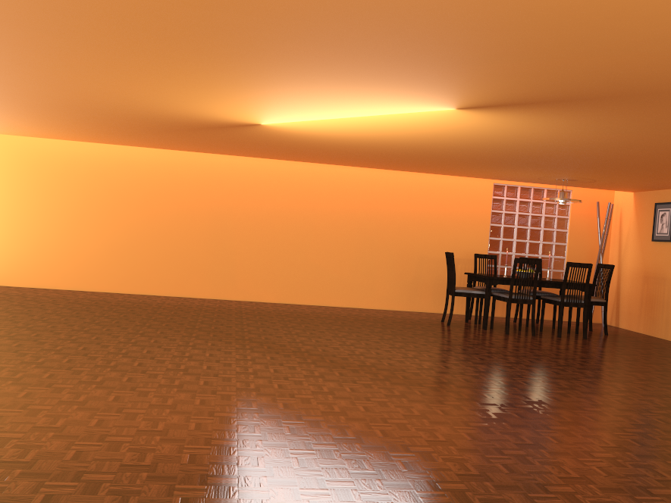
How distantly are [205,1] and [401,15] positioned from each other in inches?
28.5

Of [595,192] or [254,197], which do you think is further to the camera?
[595,192]

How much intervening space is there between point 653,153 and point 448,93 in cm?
242

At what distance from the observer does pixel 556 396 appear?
13.7ft

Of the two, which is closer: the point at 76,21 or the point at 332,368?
the point at 76,21

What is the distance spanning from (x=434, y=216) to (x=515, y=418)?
5176 millimetres

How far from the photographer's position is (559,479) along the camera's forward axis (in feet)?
8.69

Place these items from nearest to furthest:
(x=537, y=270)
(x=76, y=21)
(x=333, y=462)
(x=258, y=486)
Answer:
(x=258, y=486)
(x=333, y=462)
(x=76, y=21)
(x=537, y=270)

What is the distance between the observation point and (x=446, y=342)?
6.08m

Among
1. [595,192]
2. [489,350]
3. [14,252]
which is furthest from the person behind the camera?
[595,192]

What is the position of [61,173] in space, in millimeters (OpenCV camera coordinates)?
(-3214, -921, 7849)

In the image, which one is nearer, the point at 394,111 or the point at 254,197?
the point at 394,111

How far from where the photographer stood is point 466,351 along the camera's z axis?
569cm

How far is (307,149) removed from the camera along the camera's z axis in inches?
262

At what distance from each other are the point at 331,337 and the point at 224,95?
8.07ft

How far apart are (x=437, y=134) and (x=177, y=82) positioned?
208cm

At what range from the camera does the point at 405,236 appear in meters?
8.50

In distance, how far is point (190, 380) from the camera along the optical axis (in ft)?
12.5

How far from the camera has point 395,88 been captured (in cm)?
367

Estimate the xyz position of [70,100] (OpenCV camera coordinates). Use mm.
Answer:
(-1918, -1093, 4831)

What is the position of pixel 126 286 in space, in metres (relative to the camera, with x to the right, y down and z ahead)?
(-2.49, 0.42, 8.01)

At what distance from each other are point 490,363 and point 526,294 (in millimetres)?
2281

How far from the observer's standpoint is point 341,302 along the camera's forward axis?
331 inches
